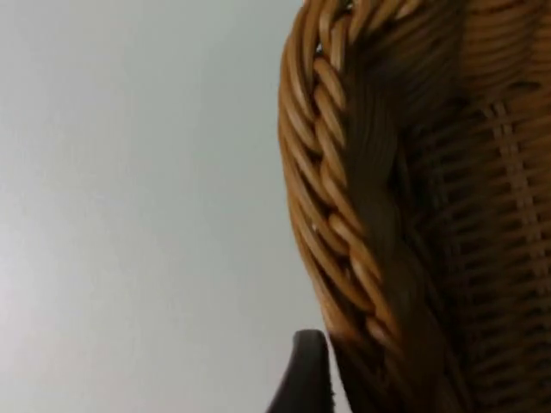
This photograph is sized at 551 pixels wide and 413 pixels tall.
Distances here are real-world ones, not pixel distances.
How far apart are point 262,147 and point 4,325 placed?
11.3 centimetres

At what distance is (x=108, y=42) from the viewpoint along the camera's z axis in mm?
189

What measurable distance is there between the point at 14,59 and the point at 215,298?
112 mm

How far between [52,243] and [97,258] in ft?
0.06

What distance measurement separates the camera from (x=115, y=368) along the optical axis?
19.1 cm

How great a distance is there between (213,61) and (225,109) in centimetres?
1.7

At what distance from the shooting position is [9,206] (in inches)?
7.58

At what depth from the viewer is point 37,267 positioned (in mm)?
194

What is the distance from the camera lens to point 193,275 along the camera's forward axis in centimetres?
18.8

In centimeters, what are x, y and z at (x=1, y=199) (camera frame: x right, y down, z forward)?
(-10.0, -0.6, 19.2)

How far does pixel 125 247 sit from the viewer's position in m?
0.19

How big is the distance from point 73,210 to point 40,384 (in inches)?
2.51

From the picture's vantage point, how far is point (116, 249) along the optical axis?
19.1 centimetres

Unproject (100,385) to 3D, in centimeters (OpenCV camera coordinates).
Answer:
(-6.4, 6.1, 19.1)

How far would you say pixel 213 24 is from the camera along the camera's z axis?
187mm

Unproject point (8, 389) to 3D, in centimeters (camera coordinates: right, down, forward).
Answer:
(-9.7, 6.2, 19.1)

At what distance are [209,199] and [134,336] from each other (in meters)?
0.06

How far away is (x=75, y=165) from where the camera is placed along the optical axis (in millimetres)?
191
